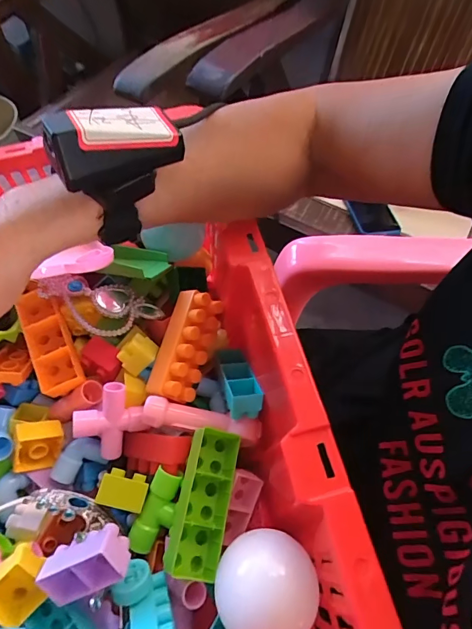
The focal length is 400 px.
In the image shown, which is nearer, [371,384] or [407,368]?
[407,368]

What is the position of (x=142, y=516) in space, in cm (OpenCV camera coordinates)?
(-6.5, 14.0, 27.4)

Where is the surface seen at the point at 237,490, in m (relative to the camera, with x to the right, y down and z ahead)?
(0.001, 0.129, 0.291)

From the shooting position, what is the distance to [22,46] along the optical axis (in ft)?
4.385

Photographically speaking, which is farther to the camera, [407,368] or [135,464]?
[135,464]

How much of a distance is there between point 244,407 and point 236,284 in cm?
9.3

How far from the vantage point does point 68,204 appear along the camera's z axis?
0.229 metres

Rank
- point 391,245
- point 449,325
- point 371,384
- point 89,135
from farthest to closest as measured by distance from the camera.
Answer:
point 391,245
point 371,384
point 449,325
point 89,135

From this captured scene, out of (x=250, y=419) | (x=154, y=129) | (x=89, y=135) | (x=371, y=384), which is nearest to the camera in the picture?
(x=89, y=135)

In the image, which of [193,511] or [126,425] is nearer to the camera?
[193,511]

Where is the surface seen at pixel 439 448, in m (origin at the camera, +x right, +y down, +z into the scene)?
(0.124, 0.082, 0.242)

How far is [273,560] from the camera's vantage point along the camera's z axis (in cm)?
22.6

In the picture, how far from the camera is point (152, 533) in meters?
0.273

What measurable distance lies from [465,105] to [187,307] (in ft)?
0.730

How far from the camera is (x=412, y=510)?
0.252 metres

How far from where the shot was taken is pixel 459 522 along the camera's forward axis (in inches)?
9.15

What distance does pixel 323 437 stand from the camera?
220mm

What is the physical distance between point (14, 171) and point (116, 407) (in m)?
0.224

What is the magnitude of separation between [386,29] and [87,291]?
858 millimetres

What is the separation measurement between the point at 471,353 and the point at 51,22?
3.596 ft

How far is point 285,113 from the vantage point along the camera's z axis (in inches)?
10.63

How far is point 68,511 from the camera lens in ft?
0.838

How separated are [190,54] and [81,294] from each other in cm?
53.2
